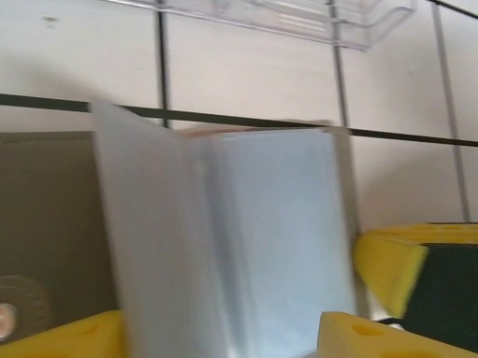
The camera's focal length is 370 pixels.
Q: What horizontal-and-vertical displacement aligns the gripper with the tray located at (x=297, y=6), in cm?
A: Just 3.7 cm right and 7.5 cm up.
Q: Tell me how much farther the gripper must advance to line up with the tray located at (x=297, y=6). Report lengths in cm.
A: Estimated 14.1 cm.
